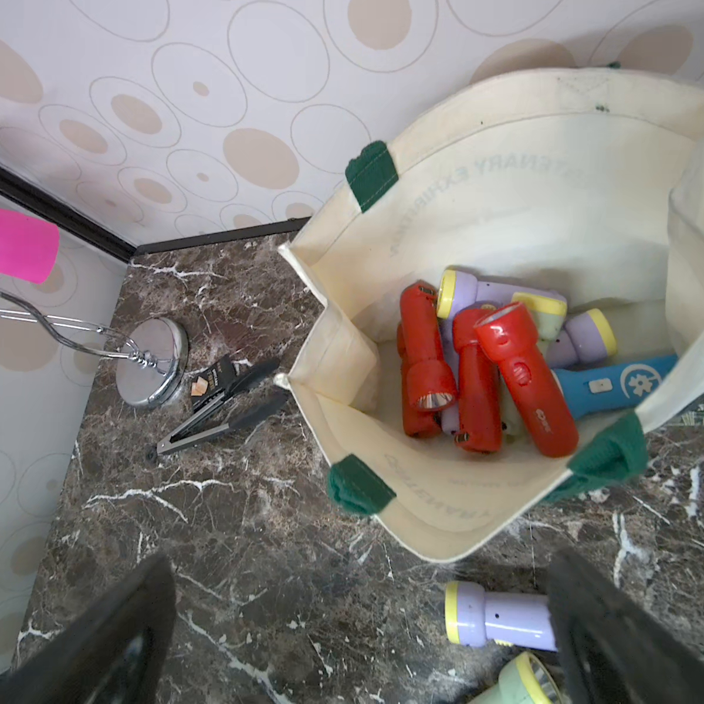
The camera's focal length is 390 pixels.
1. In the camera's view, shifting the gripper which way, right or left, would widen the sideways gap to the lilac flashlight at column 500, row 617?
(A) left (B) right
A
2. If the wrist camera were remounted upside down, on which side of the red flashlight at column 430, row 382 would the gripper show up in its photos, left or right?
(A) left (B) right
B
